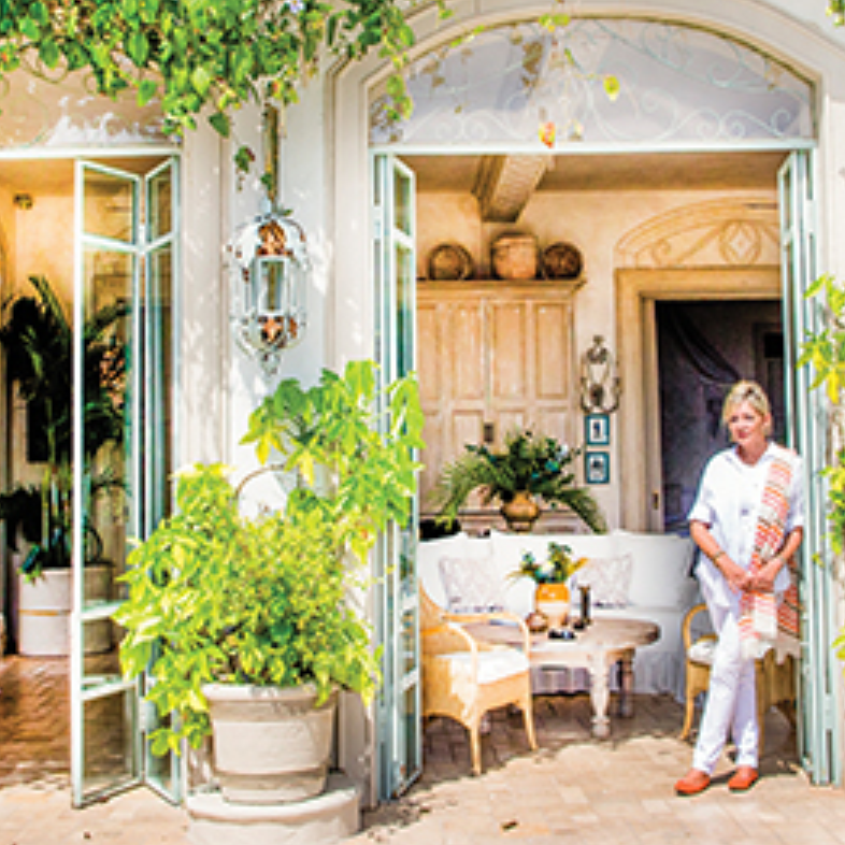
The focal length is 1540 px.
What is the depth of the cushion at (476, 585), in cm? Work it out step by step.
Endpoints: (441, 584), (505, 584)
Actual size: about 31.7 cm
Size in the image = 505 - 441 = 64 px
Depth = focal length * actual size / size in the image = 1540 * 31.7 / 64 = 762.8 cm
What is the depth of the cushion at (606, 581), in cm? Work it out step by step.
Endpoints: (572, 582), (631, 582)
Actual size: about 31.0 cm
Size in the image = 631 - 572 = 59 px
Depth = focal length * actual size / size in the image = 1540 * 31.0 / 59 = 809.2 cm
